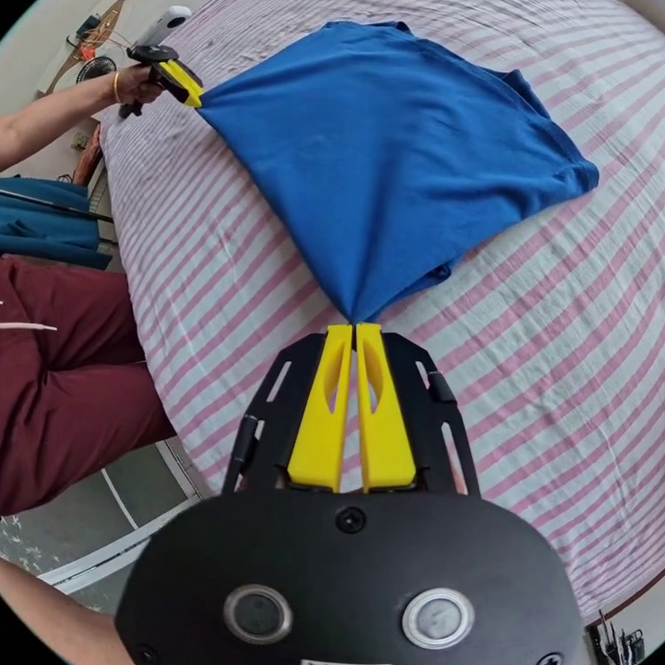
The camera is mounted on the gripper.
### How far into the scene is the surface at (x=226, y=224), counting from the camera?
29.9 cm

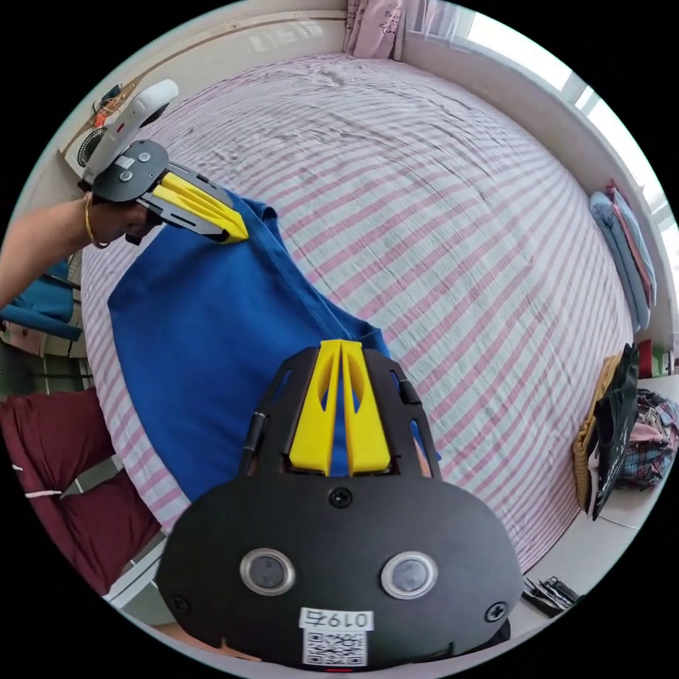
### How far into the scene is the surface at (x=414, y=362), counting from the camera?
20.4 cm

